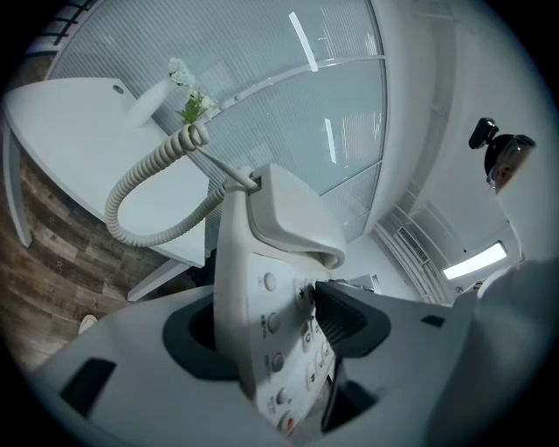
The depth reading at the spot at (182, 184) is 466 mm.
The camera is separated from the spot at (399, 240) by 2337 mm.
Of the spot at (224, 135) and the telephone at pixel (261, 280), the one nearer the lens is the telephone at pixel (261, 280).
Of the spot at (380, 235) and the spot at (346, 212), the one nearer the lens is the spot at (346, 212).
